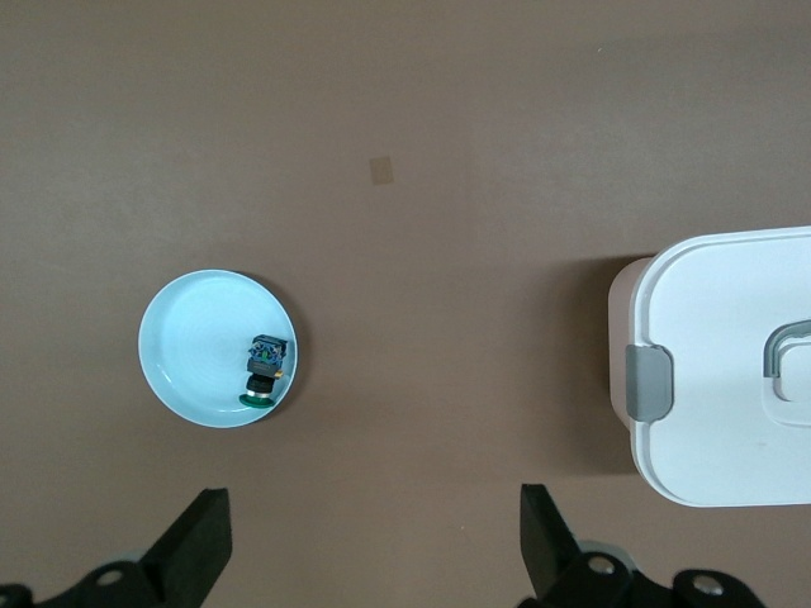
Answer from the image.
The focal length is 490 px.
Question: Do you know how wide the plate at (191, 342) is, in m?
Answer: 0.188 meters

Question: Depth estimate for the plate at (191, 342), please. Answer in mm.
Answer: 576 millimeters

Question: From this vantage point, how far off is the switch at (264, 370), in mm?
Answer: 549 millimeters

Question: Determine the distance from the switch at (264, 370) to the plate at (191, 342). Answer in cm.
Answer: 10.2 centimeters

